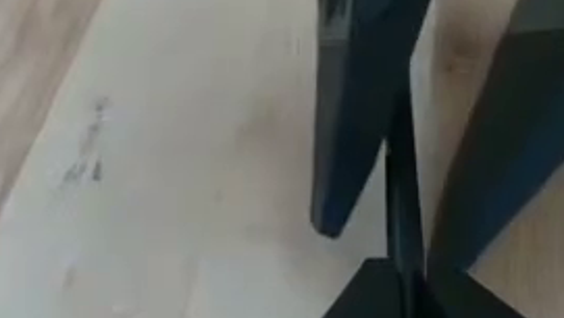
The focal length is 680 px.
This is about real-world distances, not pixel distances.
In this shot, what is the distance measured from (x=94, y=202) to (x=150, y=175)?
1.3 centimetres

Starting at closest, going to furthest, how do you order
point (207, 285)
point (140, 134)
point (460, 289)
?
point (460, 289), point (207, 285), point (140, 134)

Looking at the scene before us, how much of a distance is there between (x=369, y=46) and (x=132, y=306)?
0.223ft

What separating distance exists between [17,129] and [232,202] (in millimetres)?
53

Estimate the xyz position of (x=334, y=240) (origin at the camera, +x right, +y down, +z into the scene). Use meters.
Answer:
(0.011, 0.017, 0.141)

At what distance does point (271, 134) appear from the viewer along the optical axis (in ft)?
0.514

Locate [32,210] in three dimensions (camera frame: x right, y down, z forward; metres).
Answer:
(-0.052, 0.011, 0.147)

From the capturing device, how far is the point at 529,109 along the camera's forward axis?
0.116 meters

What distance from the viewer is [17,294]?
13.7cm

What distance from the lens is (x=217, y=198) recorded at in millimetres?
148

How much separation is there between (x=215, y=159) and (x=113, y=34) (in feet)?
0.153

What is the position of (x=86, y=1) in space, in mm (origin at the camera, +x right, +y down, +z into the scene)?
(-50, -41, 181)

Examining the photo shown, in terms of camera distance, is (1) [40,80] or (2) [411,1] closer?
(2) [411,1]

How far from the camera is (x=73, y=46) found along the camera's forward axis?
0.565ft

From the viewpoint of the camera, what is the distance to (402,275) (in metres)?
0.098

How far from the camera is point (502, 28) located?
175 mm

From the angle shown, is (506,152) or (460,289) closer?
(460,289)

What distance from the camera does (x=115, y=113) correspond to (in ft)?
0.527

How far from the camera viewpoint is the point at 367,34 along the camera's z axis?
0.119 meters

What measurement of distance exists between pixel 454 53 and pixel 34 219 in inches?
4.18

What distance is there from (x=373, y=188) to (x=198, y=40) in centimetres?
6.0

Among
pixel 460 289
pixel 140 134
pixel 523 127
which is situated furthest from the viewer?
pixel 140 134

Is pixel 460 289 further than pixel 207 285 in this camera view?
No
